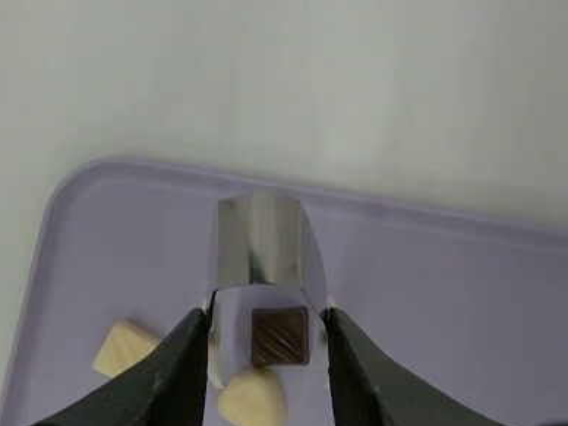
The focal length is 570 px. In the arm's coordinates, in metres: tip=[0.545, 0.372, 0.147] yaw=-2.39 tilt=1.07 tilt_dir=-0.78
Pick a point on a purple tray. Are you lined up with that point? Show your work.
Purple tray: pixel (542, 325)
Going straight down, the gripper lands at: (286, 341)
Gap right in the picture: about 0.117 m
Gap up in the picture: about 0.005 m
Picture right, in the arm's axes = (cos(yaw), sin(yaw)) = (cos(-2.39), sin(-2.39)) = (-0.731, -0.683)
Picture up, in the arm's axes = (-sin(yaw), cos(yaw)) = (0.683, -0.731)
Move = gap right * picture right + gap up * picture up = 0.117 * (-0.731, -0.683) + 0.005 * (0.683, -0.731) = (-0.082, -0.084) m
Goal = tip + move = (0.545, 0.372) + (-0.082, -0.084) = (0.463, 0.288) m
Length of the move = sqrt((-0.082)^2 + (-0.084)^2) = 0.117 m
Lined up (within 0.02 m)? 0.117 >= 0.02, so no
